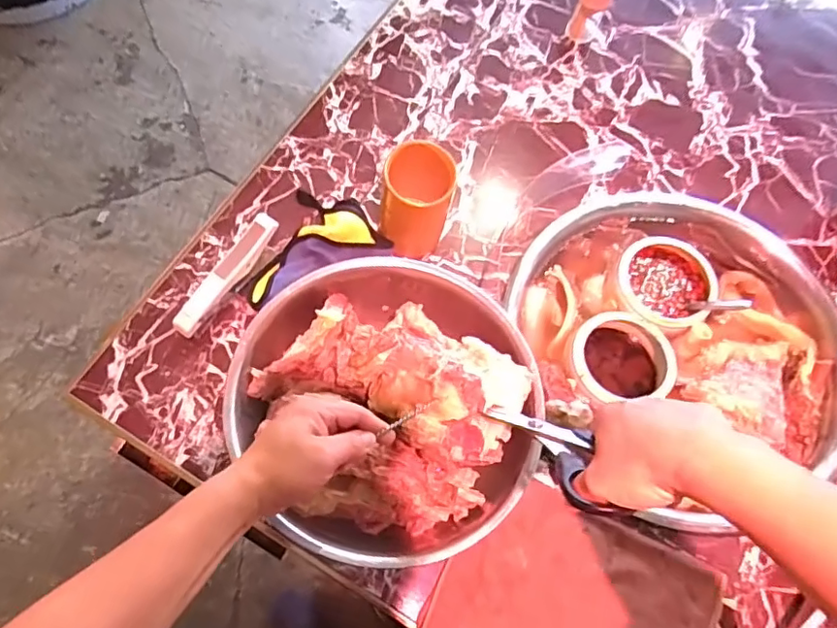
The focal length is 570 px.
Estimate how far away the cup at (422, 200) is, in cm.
69.7
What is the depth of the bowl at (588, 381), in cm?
70.4
